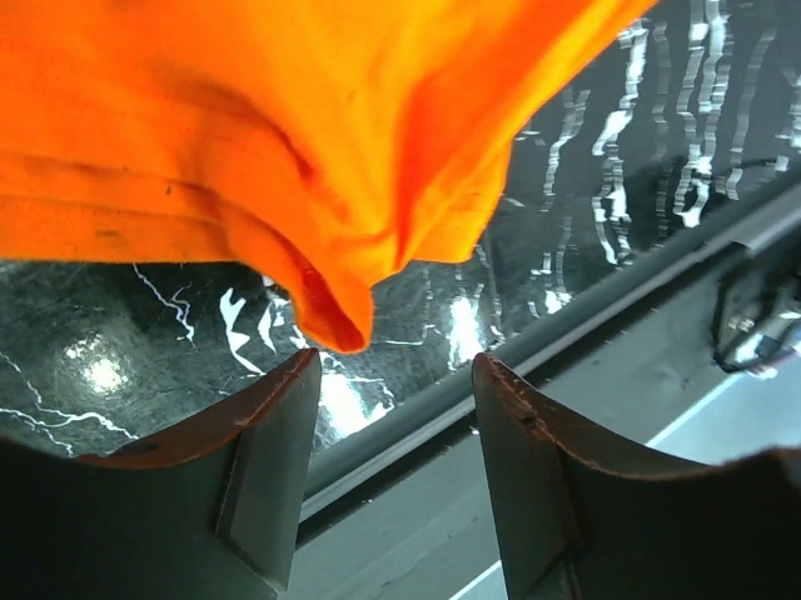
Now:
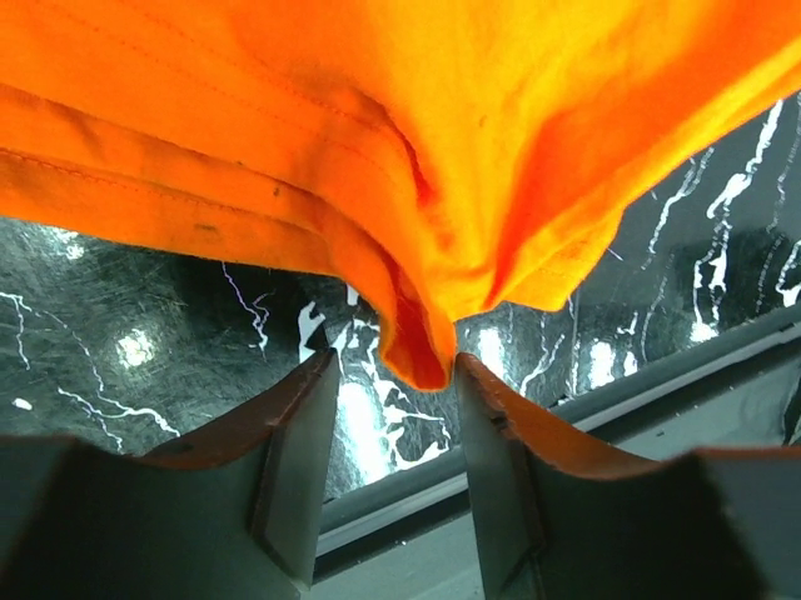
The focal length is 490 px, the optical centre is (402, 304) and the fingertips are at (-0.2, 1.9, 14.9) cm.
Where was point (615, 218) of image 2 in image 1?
[493, 167]
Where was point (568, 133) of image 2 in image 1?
[437, 95]
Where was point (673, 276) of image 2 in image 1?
[577, 215]
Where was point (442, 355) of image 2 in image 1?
[355, 318]
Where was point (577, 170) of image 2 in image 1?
[448, 129]
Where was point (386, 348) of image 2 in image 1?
[301, 319]
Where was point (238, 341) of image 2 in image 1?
[165, 336]
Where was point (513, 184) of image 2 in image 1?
[396, 150]
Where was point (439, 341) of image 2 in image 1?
[350, 305]
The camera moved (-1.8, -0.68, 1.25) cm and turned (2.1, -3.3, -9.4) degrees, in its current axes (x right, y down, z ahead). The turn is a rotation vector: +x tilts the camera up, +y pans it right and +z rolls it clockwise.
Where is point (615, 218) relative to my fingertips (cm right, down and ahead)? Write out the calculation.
Same point in image 1: (493, 167)
Lens distortion: small
With the camera's turn undone = (493, 167) rotated by (-2.1, 3.3, 9.4) degrees = (541, 203)
Disparity in x = 541 − 615 = -74 px
Pixels from centre = 541 − 402 = 139 px
Depth = (focal length × move right − pixels from centre × move ahead) ÷ disparity = (490 × (-1.8) − 139 × 1.25) ÷ (-74) = (-882 − 173.75) ÷ (-74) = -1055.75 ÷ (-74) = 14.3 cm
Right of the camera = (x − centre x) × depth ÷ focal length = (615 − 402) × 14.3 ÷ 490 = 6.2 cm
Down from the camera = (y − centre y) × depth ÷ focal length = (218 − 304) × 14.3 ÷ 490 = -2.5 cm
From the fingertips = (right, down, depth) − fingertips = (6.2, -2.5, 14.3) − (-0.2, 1.9, 14.9) = (6.4, -4.4, -0.6) cm
Would closing now pinch that exact spot? no
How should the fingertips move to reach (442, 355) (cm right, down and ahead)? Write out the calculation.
Same point in image 1: (355, 318)
Lens distortion: small
With the camera's turn undone = (355, 318) rotated by (-2.1, 3.3, 9.4) degrees = (380, 330)
Disparity in x = 380 − 442 = -62 px
Pixels from centre = 380 − 402 = -22 px
Depth = (focal length × move right − pixels from centre × move ahead) ÷ disparity = (490 × (-1.8) − (-22) × 1.25) ÷ (-62) = (-882 − (-27.5)) ÷ (-62) = -854.5 ÷ (-62) = 13.8 cm
Right of the camera = (x − centre x) × depth ÷ focal length = (442 − 402) × 13.8 ÷ 490 = 1.1 cm
Down from the camera = (y − centre y) × depth ÷ focal length = (355 − 304) × 13.8 ÷ 490 = 1.4 cm
From the fingertips = (right, down, depth) − fingertips = (1.1, 1.4, 13.8) − (-0.2, 1.9, 14.9) = (1.3, -0.5, -1.1) cm
Would closing now pinch that exact spot? maybe
